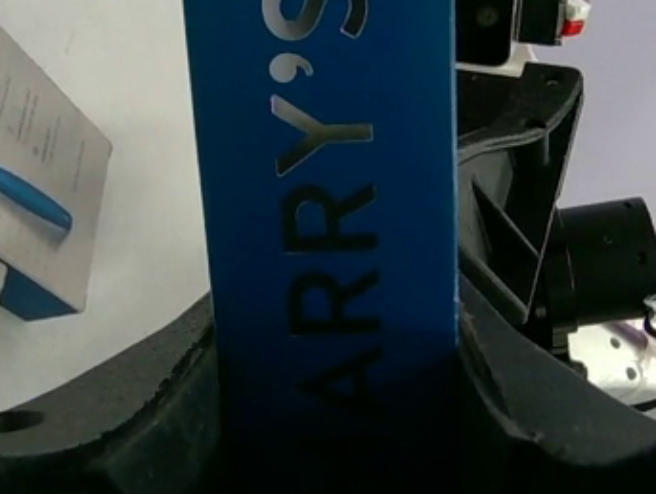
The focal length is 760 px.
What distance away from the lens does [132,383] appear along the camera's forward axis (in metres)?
0.088

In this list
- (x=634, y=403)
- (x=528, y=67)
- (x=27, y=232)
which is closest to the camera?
(x=528, y=67)

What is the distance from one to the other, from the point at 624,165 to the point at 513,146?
65.4 centimetres

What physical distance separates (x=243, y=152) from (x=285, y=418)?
0.117 ft

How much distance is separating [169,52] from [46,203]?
28.6cm

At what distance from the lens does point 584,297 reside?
13.17 inches

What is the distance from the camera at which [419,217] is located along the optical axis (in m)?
0.098

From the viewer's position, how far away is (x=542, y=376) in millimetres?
89

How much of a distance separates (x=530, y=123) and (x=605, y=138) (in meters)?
0.641

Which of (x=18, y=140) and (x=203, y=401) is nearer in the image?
(x=203, y=401)

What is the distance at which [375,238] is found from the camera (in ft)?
0.327

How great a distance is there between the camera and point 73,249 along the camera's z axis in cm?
40.6

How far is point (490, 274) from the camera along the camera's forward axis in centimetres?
24.3

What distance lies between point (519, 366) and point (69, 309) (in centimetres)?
34.6

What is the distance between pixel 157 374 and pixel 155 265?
0.477 meters

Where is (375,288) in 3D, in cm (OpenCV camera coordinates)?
(0.7, 0.5, 10.2)

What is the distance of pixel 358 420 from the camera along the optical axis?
3.00 inches

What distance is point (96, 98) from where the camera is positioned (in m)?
0.518

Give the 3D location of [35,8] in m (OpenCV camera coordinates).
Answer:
(-0.179, -0.146, 0.463)

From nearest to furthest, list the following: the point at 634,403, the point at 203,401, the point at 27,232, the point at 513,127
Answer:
the point at 203,401, the point at 513,127, the point at 27,232, the point at 634,403

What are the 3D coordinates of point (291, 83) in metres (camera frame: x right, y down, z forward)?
(-0.004, -0.021, 0.094)

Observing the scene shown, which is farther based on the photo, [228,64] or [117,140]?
[117,140]

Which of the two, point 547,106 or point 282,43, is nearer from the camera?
point 282,43
